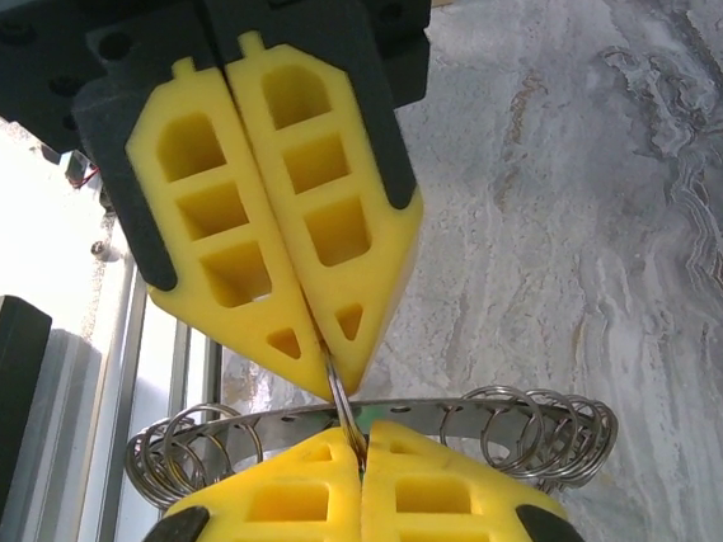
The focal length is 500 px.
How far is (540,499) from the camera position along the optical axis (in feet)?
0.213

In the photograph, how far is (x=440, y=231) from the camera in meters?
0.285

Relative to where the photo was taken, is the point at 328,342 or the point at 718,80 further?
the point at 718,80

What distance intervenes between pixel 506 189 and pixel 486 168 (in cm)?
2.1

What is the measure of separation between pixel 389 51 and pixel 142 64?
0.066 metres

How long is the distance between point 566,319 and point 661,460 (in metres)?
0.072

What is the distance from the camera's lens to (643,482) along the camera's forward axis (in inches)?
8.13

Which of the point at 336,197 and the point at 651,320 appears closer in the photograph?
the point at 336,197

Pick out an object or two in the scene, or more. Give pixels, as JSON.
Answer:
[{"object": "keyring", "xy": [440, 425]}]

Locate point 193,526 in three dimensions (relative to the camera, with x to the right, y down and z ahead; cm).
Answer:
(-2.1, 3.1, 6.1)

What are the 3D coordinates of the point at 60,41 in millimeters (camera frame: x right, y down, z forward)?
(-58, -44, 93)

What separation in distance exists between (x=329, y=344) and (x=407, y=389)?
0.528ft

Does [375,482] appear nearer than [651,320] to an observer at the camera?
Yes

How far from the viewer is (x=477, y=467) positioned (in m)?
0.074

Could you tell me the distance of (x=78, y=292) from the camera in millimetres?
301

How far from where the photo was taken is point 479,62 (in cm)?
35.3

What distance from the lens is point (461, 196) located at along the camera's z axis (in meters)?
0.296

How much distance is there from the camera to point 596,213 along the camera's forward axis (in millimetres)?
275
